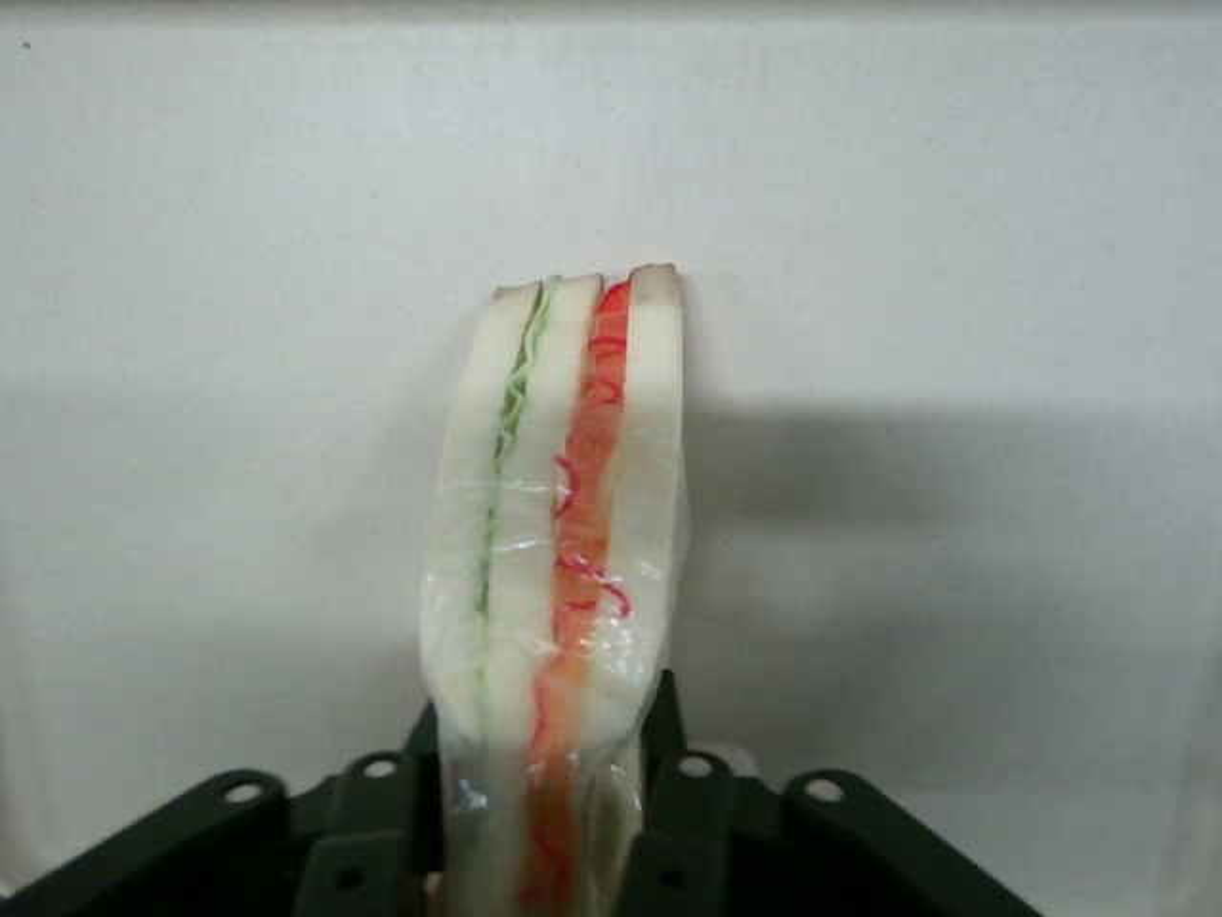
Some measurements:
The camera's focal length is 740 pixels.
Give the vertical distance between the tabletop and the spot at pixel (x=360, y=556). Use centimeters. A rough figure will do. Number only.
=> 0
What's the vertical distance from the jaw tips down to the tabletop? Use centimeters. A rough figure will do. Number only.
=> 4
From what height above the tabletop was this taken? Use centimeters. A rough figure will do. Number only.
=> 19
